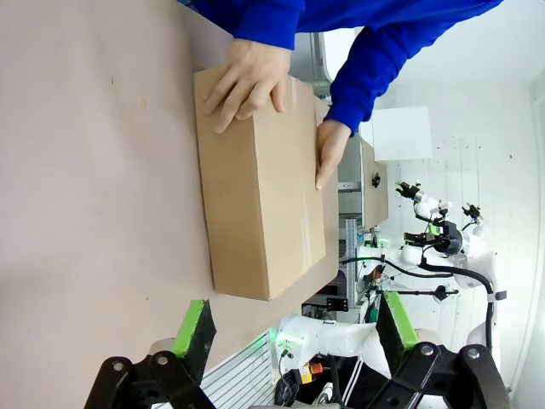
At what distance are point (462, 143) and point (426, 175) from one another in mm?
485

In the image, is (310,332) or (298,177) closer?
(298,177)

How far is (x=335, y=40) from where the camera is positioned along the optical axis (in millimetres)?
1151

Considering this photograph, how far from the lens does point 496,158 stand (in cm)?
232.1

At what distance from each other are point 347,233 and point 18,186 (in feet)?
6.151

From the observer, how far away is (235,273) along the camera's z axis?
455 millimetres

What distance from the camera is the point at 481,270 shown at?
76.5cm

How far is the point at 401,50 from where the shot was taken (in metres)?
0.603

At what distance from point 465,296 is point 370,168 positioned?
175.1cm

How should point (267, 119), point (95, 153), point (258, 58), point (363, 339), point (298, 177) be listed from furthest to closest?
point (363, 339), point (298, 177), point (267, 119), point (258, 58), point (95, 153)

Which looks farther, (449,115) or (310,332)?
(449,115)

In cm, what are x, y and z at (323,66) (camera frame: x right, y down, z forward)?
(19.7, -55.2, 110.5)

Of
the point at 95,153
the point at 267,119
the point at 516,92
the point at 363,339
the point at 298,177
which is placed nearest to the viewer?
the point at 95,153

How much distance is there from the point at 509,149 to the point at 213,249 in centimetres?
297.5

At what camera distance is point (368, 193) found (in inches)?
79.38

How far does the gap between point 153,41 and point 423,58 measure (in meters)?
2.422

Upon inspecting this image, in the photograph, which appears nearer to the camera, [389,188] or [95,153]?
[95,153]

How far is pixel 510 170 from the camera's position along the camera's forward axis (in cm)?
226.5

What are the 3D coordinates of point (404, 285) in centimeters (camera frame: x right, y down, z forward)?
(125.6, 72.2, 271.3)

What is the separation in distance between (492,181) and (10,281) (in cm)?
316.8

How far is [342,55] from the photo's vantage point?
1.228 metres

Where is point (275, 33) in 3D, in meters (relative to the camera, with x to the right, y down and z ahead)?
(0.004, -0.228, 0.359)

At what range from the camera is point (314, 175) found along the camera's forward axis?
58.9 cm
